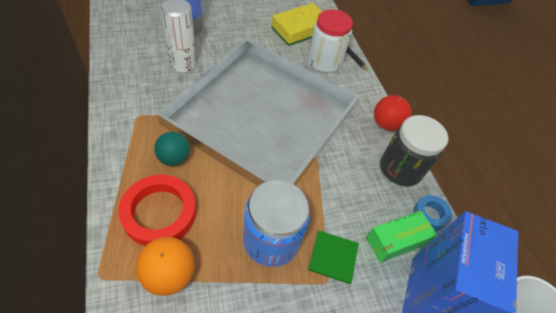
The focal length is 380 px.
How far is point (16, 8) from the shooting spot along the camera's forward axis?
1.06 meters

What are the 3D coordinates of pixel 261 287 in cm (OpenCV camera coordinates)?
(-2.3, 18.3, 52.8)

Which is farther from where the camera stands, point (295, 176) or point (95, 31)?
point (95, 31)

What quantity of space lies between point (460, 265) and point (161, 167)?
45.4cm

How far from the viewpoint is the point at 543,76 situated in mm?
2201

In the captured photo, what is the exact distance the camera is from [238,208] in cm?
59.4

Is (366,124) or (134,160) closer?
(134,160)

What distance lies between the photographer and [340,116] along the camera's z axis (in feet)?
2.38

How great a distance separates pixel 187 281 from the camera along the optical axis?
0.48m

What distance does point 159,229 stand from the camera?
0.53 metres

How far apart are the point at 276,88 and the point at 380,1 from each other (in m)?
2.04

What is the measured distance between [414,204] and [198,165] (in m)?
0.37

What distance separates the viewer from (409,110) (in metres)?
0.69

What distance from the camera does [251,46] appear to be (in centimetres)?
79.2

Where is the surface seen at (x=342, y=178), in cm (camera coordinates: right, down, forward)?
(11.0, 3.7, 64.9)

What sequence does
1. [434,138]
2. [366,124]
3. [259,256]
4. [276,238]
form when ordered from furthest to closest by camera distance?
[366,124], [434,138], [259,256], [276,238]

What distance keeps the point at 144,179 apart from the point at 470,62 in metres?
2.16
